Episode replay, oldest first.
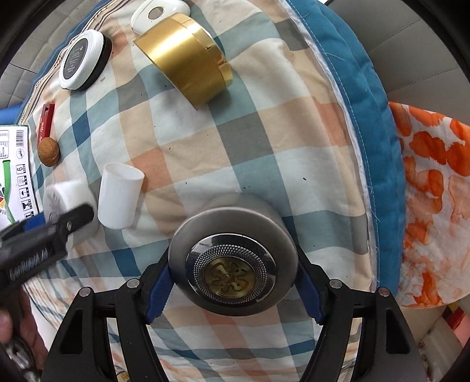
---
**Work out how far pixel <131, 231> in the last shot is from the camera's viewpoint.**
Close to 5.3 in.

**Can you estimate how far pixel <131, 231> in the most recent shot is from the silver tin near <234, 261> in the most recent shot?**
Roughly 4.1 in in a straight line.

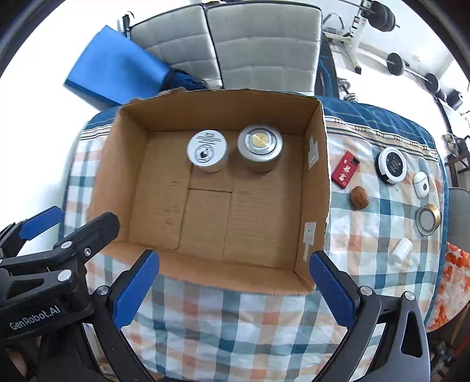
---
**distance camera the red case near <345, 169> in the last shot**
About 10.6 in from the camera.

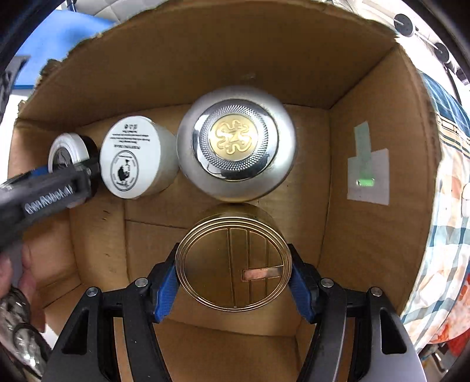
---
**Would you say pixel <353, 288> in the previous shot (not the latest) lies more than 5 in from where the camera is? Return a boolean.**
False

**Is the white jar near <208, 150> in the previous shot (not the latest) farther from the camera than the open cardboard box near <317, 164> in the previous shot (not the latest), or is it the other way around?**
Probably the white jar.

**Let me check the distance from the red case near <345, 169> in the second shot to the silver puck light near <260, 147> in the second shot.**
6.4 in or so.

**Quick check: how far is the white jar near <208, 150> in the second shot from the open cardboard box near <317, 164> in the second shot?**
I'd say 6.4 in.

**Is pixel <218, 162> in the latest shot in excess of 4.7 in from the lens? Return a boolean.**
False

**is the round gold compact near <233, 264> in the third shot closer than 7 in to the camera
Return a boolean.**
True

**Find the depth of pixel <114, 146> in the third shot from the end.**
It's 4.7 in away.

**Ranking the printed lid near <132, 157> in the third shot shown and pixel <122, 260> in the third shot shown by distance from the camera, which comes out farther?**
Pixel <122, 260> in the third shot shown.

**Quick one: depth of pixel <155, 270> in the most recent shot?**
It's about 3.4 in away.

